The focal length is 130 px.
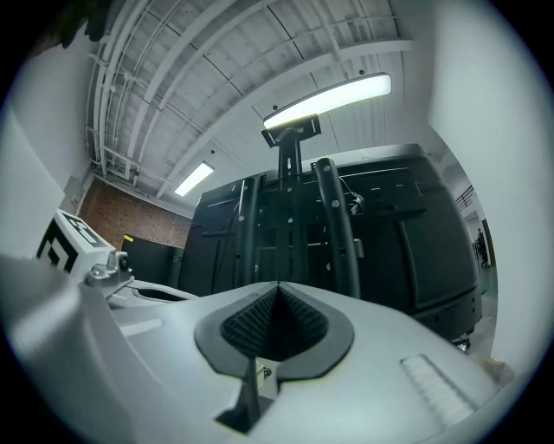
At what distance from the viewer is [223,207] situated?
16.65 inches

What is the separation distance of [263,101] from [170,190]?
2.829m

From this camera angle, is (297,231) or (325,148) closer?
(297,231)

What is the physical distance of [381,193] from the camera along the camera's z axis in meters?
0.251

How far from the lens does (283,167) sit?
0.381m

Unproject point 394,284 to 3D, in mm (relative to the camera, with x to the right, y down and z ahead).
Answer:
(267, 151, 229)

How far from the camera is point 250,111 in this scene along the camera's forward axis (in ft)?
4.013

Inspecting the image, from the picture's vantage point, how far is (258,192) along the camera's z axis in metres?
0.352

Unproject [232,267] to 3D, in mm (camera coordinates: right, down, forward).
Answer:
(-160, 160, 406)

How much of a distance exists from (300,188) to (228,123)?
1666 mm

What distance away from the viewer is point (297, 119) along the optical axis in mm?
463

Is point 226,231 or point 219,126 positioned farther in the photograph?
point 219,126

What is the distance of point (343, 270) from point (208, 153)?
7.408 ft

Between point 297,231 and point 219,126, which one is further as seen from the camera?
point 219,126

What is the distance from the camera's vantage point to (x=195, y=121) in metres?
1.243

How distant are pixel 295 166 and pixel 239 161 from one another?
1908mm

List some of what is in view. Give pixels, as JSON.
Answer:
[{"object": "thin dark cable", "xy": [344, 182]}]

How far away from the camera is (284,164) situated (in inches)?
15.14
